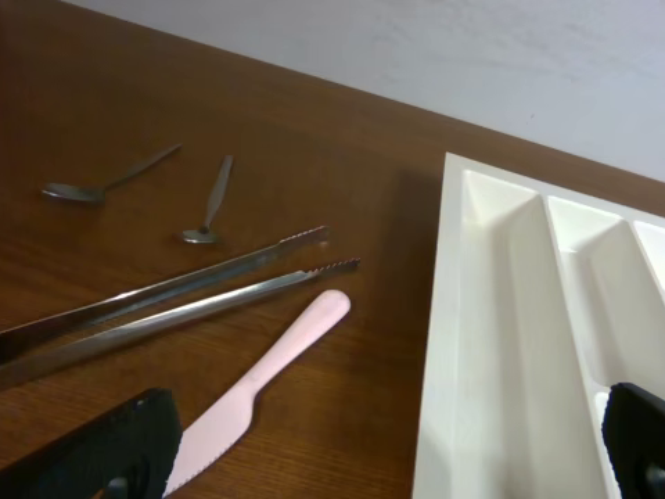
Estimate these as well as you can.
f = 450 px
To bring the tool in line with the spoon at (86, 194), nudge it left.
In the tool frame, the pink knife at (216, 430) is offset from the fingertips by 0.088 m left, 0.107 m down and 0.090 m forward.
In camera coordinates, the spoon at (86, 194) has a depth of 0.325 m.
